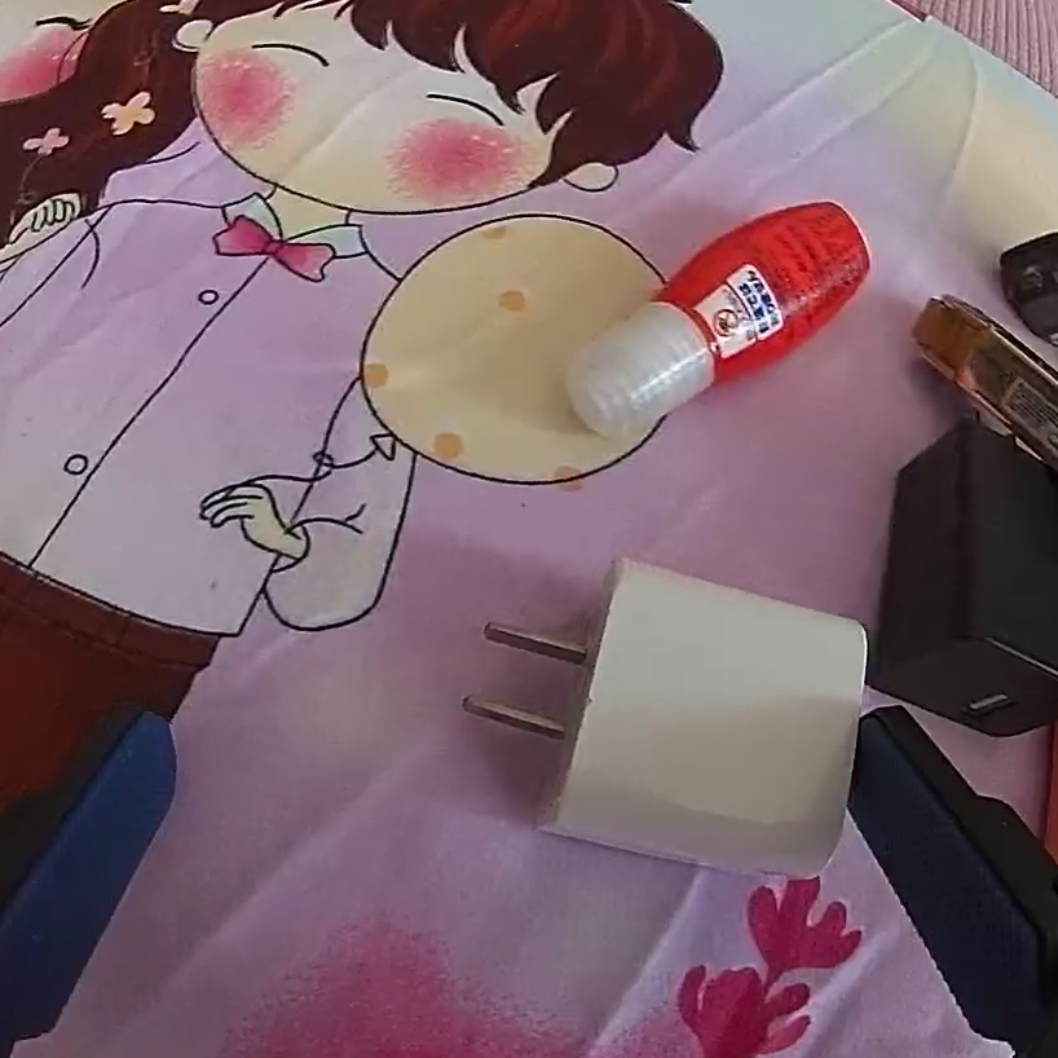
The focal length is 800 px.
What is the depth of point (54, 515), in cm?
12.3
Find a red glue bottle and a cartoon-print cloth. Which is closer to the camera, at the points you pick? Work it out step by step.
Red glue bottle: at (768, 282), depth ≈ 14.7 cm
Cartoon-print cloth: at (388, 1030), depth ≈ 9.8 cm
Comparison: 9.8 < 14.7
Closer to the camera: cartoon-print cloth
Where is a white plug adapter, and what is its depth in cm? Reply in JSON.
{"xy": [712, 731], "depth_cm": 10.4}
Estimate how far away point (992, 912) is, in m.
0.066
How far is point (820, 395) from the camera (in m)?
0.160
